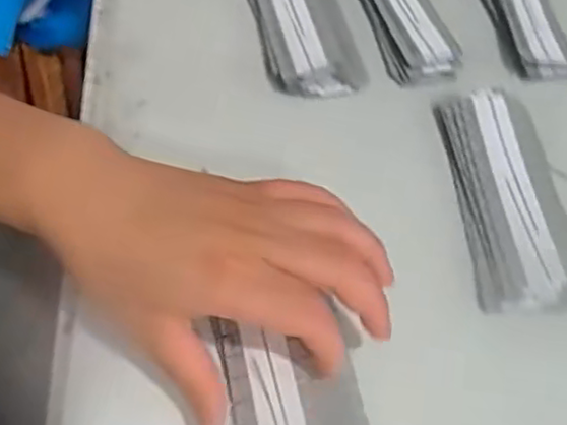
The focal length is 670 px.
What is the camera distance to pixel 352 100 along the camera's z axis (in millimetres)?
418

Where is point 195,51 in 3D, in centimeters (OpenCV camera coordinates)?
(-5.6, -10.5, 42.9)

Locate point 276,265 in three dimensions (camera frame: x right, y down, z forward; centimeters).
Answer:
(-0.2, 2.0, 27.7)

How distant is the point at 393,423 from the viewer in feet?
1.331

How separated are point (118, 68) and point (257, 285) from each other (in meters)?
0.214

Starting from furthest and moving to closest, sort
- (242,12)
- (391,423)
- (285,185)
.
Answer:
(242,12) → (391,423) → (285,185)

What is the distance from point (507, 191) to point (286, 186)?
0.458 feet

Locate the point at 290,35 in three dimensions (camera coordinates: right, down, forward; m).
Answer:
(0.004, -0.113, 0.415)

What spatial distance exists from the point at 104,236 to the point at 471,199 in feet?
0.682

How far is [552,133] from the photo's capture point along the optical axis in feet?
1.324

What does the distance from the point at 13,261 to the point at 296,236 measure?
0.207 meters

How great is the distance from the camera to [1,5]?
792 millimetres

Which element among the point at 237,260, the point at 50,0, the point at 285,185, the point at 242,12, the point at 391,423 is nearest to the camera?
the point at 237,260

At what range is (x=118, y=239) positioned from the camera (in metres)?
0.269

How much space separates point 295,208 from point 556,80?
237 millimetres

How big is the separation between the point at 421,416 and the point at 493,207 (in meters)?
0.131

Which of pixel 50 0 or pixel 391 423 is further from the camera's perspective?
pixel 50 0

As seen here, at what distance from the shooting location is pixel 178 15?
450 mm

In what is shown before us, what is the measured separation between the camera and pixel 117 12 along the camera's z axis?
0.447m

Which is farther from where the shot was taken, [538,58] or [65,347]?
[538,58]

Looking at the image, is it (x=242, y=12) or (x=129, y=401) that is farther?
(x=242, y=12)

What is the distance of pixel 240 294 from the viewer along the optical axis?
0.270 meters

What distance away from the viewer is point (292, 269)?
279 mm
